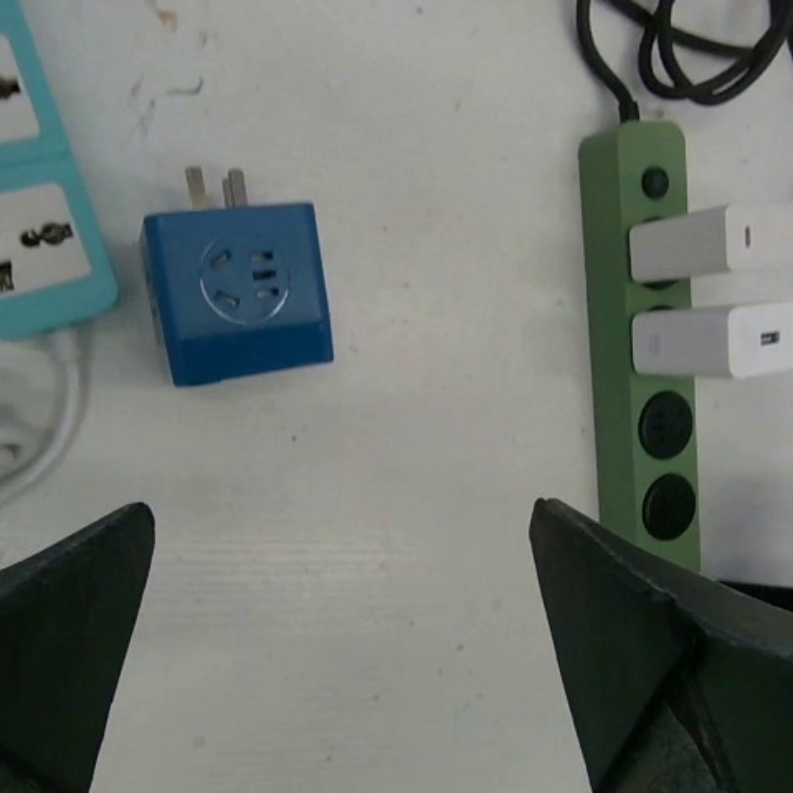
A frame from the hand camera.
the blue cube plug located at column 237, row 291 approach-axis distance ahead of gripper - 95 mm
distance, fingertips to the green power strip located at column 612, row 364 - 235 mm
the teal power strip located at column 2, row 166 forward distance from tips along the gripper's axis - 124 mm
the blue cube plug located at column 237, row 291 L/R of the jaws - Left
sideways move to the teal power strip located at column 2, row 166 - Left 119 mm
